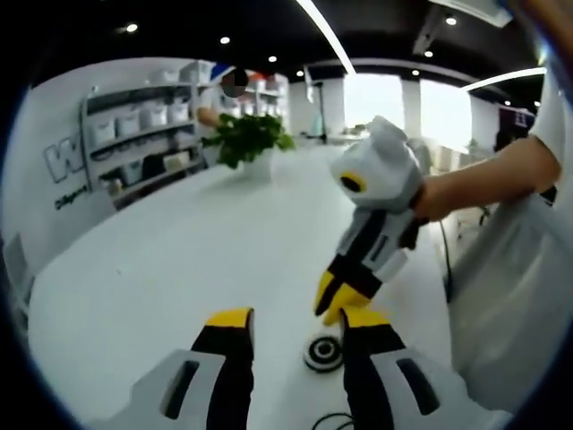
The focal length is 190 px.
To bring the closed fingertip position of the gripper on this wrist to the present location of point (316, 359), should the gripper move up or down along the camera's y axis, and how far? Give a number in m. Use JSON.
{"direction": "down", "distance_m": 0.072}

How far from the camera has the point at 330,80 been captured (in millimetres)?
4016

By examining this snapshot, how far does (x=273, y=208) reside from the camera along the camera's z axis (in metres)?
0.503

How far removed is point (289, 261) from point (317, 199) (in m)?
0.270

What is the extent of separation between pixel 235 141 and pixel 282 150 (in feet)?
0.681

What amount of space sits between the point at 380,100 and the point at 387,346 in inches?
207.36

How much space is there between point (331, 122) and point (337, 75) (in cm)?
139.4

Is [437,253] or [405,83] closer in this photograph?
[437,253]

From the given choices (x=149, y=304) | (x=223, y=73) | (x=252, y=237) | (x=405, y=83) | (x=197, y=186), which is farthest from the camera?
(x=405, y=83)

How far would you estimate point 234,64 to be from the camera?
2.619m

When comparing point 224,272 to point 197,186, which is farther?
point 197,186

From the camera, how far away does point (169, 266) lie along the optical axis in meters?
0.303

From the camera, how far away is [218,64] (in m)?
2.350

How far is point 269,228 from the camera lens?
1.332ft

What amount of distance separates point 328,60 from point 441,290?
15.980ft

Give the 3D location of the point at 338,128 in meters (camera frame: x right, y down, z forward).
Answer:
(1.207, -2.387, 4.466)

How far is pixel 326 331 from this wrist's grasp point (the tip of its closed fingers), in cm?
10.5

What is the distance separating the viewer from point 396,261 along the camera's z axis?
142 millimetres

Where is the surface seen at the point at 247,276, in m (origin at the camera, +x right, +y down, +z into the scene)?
(-0.070, 0.087, 0.280)

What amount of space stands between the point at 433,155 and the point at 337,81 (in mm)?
3179

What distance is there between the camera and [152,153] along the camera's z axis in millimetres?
1937

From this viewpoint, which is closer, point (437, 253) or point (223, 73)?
point (437, 253)

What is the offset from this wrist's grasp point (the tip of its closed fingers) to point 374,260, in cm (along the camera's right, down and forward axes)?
(6.8, -2.3, 3.7)

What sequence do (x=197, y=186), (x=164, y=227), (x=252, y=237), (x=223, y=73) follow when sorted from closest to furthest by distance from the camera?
(x=252, y=237), (x=164, y=227), (x=197, y=186), (x=223, y=73)

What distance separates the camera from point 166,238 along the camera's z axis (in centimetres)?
39.8

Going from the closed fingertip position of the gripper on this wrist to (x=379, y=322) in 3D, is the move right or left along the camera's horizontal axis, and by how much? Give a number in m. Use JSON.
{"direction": "right", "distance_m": 0.042}

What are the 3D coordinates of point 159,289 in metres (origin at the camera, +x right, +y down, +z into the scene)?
(-0.224, 0.118, 0.248)
